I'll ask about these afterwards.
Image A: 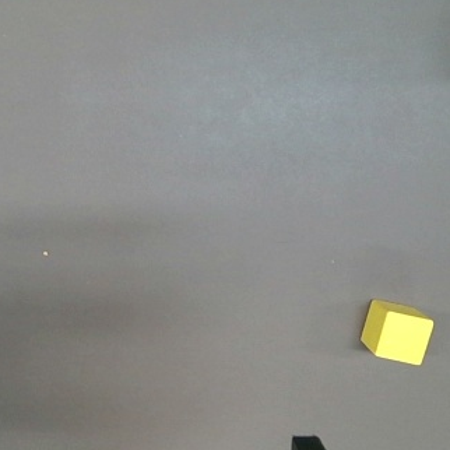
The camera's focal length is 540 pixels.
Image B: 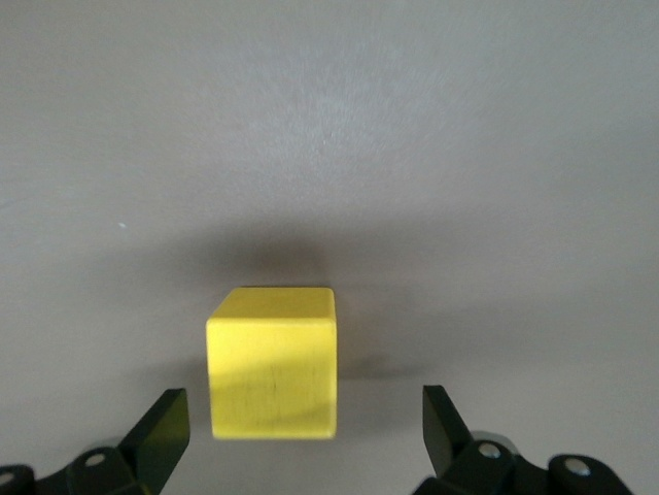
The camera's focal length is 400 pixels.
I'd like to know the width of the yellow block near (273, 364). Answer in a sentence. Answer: The real-world width of the yellow block near (273, 364) is close to 49mm.
